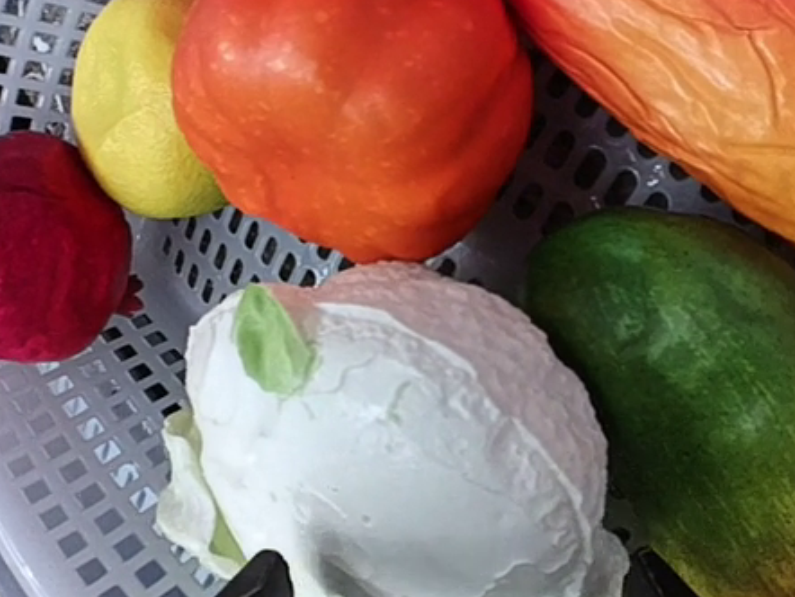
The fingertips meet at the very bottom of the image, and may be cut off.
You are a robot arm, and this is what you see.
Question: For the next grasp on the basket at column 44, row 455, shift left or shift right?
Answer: I'd say left.

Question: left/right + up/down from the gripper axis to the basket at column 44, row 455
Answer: Move the gripper 0.130 metres left and 0.032 metres down.

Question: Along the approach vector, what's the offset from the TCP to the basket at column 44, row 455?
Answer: Roughly 0.055 metres.

